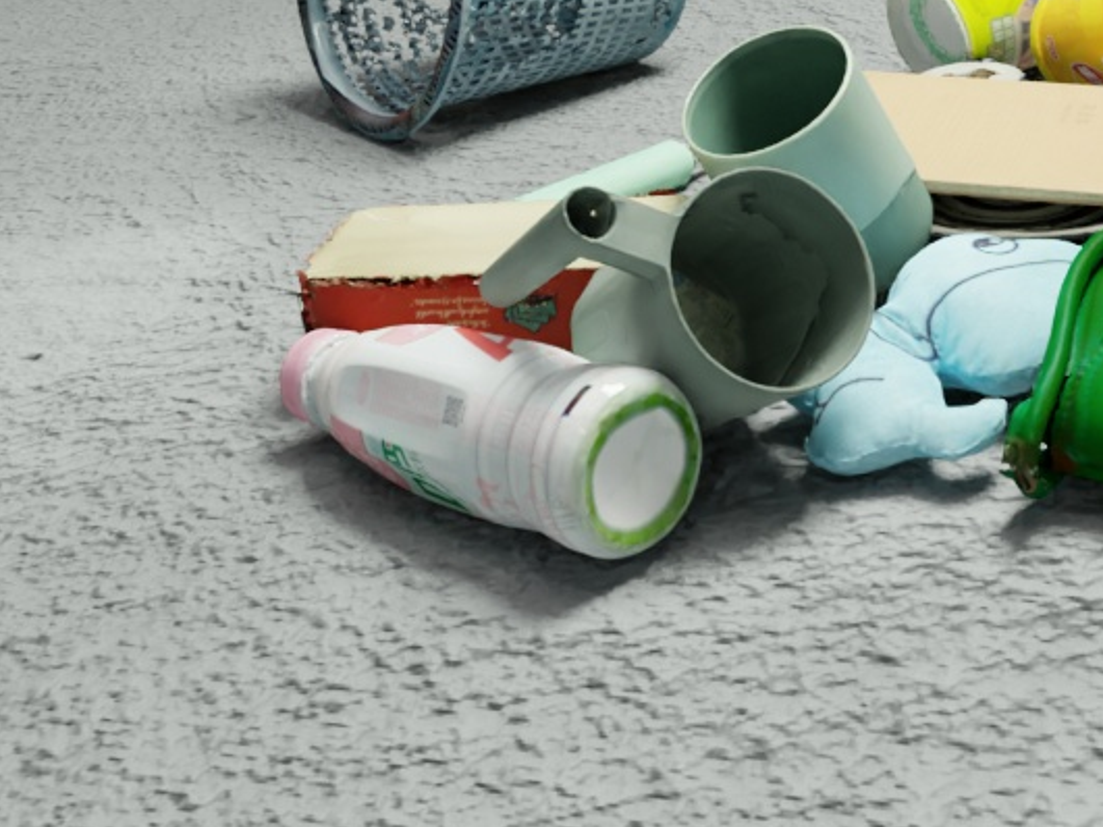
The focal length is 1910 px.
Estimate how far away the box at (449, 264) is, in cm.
83.1
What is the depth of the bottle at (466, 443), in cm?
72.1
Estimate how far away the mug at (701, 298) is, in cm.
71.2
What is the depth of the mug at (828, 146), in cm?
85.9
